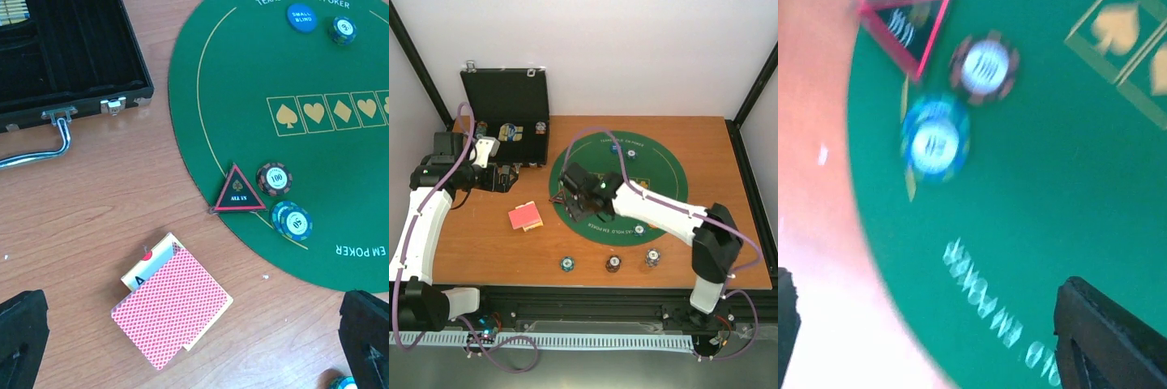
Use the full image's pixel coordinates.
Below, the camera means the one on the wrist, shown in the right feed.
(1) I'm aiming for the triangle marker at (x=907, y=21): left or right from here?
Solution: Left.
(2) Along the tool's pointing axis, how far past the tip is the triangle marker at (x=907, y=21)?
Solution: About 165mm.
